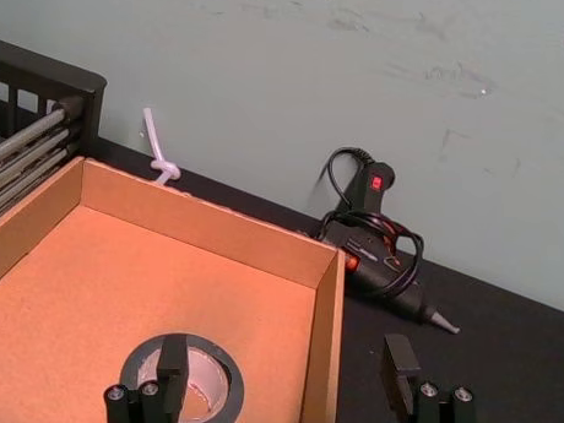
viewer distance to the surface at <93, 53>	0.413 m.
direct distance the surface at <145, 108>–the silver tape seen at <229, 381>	0.277 m.
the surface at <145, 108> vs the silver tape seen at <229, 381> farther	The surface at <145, 108>.
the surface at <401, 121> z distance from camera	0.394 m.
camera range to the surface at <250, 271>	0.351 m.
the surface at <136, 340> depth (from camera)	0.272 m.
